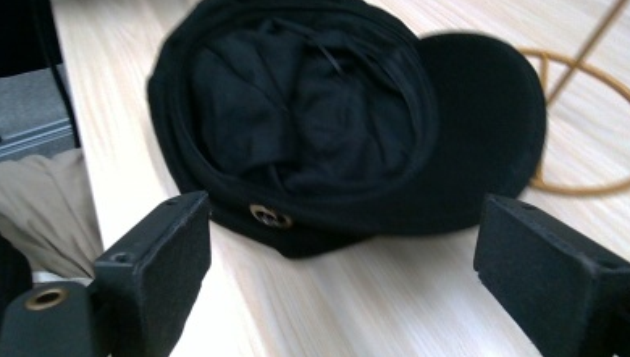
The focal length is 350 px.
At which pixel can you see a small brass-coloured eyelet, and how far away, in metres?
[270, 214], 0.190 metres

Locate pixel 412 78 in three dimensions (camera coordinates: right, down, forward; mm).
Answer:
(69, -71, 250)

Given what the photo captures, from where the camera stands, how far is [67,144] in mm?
1076

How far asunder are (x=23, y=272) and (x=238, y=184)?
252 millimetres

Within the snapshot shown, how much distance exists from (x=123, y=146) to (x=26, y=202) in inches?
6.56

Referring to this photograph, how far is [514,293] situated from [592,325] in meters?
0.019

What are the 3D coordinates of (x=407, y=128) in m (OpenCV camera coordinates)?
(0.063, -0.034, 0.241)

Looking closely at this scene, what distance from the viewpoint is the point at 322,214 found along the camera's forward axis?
17.9 centimetres

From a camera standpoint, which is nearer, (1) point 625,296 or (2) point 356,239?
(1) point 625,296

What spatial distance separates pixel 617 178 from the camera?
242 millimetres

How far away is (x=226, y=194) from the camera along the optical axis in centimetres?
19.5

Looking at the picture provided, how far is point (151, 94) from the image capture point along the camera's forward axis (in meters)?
0.243

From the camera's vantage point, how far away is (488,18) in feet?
1.182

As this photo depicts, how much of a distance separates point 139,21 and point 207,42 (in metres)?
0.169

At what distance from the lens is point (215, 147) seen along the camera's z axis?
215mm

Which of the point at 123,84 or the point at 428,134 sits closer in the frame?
the point at 428,134

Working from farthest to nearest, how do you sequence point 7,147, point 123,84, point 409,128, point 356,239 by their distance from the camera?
point 7,147
point 123,84
point 409,128
point 356,239

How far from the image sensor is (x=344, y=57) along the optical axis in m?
0.262
